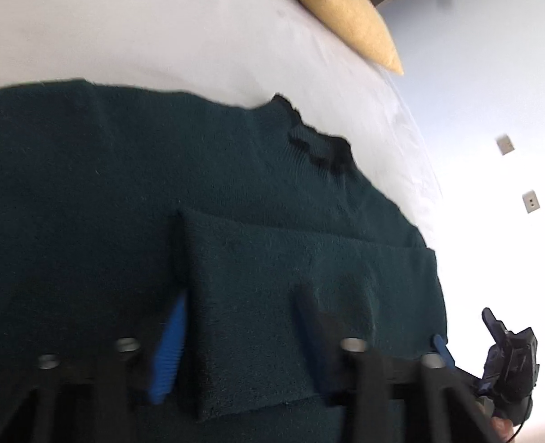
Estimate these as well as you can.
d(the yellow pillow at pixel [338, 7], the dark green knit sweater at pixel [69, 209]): 67 centimetres
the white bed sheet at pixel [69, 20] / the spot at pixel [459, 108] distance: 185 centimetres
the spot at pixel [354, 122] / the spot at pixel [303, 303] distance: 40 centimetres
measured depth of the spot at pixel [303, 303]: 10 centimetres
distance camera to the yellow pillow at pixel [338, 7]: 49 centimetres
